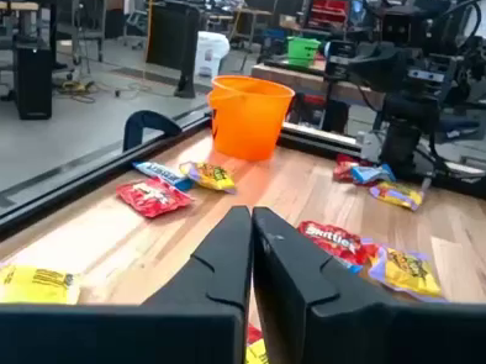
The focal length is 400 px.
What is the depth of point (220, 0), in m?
4.912
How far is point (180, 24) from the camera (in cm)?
501.8
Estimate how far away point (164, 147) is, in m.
0.664
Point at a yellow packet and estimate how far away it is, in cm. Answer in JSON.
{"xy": [24, 284], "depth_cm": 31.2}
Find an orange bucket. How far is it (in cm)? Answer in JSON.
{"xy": [248, 100], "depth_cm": 64.4}
